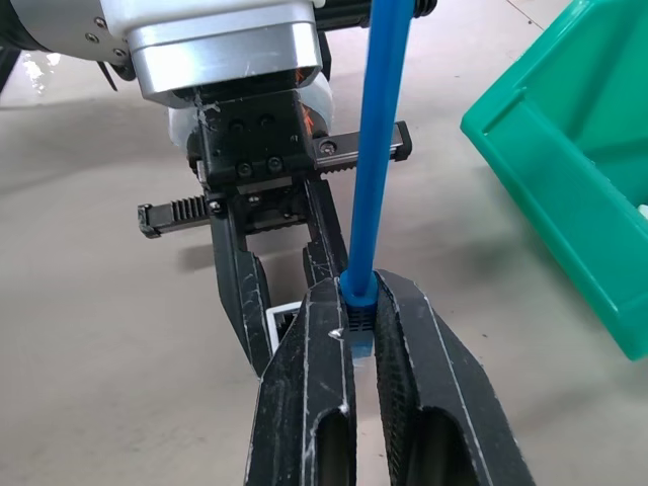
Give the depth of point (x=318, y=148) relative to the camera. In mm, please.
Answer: Point (x=318, y=148) sits about 146mm away.
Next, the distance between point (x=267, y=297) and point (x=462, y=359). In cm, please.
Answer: ~7.7cm
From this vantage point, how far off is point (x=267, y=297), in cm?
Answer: That's 13.1cm.
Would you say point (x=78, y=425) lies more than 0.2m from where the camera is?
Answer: No
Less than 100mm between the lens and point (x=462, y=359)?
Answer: Yes
